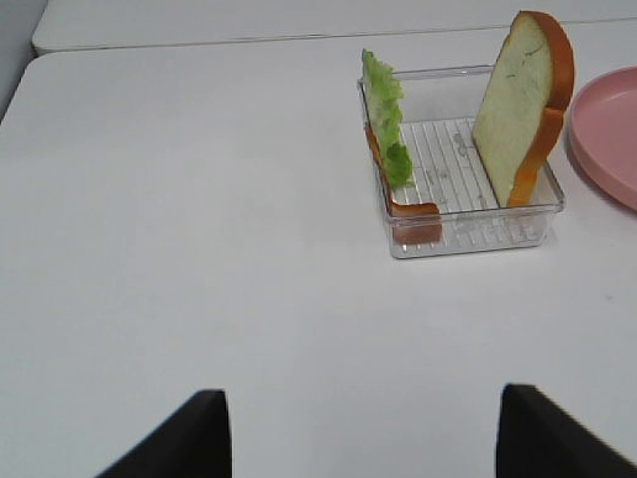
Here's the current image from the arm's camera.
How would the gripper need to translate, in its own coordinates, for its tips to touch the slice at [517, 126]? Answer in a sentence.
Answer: The hand-frame displacement from the fingertips to the slice at [517, 126] is 12.7 centimetres to the right, 0.8 centimetres up and 37.9 centimetres forward.
